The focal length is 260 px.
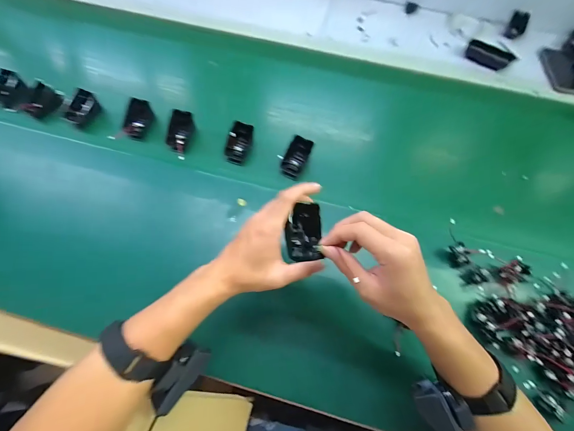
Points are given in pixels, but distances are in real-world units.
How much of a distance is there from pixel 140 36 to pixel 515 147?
1.80m

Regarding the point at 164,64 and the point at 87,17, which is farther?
the point at 164,64

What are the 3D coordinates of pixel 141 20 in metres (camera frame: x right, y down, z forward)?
(-0.707, -0.945, 1.274)

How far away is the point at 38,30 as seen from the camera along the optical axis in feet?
3.75

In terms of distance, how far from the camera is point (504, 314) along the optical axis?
36.7 centimetres

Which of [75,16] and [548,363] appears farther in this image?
[75,16]

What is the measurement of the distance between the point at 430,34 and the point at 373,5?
18.3cm

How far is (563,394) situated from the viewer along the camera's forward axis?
0.34 meters

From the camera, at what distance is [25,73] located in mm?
1197

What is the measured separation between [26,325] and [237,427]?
1.069 ft

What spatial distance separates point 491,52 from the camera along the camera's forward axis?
26.52 inches

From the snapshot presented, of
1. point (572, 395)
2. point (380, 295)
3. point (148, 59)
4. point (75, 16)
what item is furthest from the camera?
point (148, 59)

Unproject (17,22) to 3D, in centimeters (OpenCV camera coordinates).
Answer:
(-111.0, -79.4, 107.8)

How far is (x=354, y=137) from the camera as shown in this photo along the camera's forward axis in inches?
41.74

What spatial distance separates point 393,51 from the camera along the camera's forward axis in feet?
2.24

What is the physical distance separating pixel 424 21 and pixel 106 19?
1.39 metres

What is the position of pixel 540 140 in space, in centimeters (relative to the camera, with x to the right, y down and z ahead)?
(91.5, -27.2, 94.7)

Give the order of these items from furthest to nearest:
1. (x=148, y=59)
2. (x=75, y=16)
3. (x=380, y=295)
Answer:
1. (x=148, y=59)
2. (x=75, y=16)
3. (x=380, y=295)

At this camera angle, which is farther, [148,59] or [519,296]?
[148,59]

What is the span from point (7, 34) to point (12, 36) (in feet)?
0.04

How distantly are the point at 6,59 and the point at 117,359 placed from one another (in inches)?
63.01

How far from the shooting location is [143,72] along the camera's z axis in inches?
58.53

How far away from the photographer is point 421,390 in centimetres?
27.4
